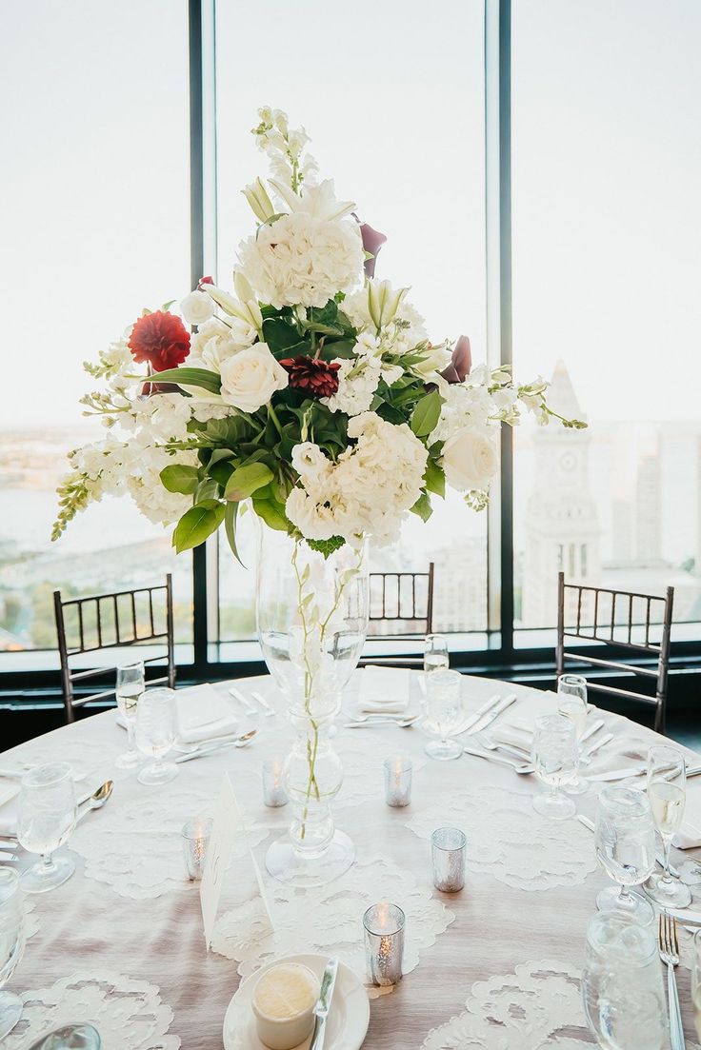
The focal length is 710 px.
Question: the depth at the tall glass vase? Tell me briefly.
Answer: Roughly 94.5 centimetres from the viewpoint.

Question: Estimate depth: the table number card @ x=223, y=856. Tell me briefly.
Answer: Maybe 80.1 centimetres.

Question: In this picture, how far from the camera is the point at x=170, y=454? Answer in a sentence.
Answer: The depth is 87.2 centimetres.

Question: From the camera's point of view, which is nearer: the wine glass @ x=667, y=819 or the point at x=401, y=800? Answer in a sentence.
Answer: The wine glass @ x=667, y=819 is nearer.

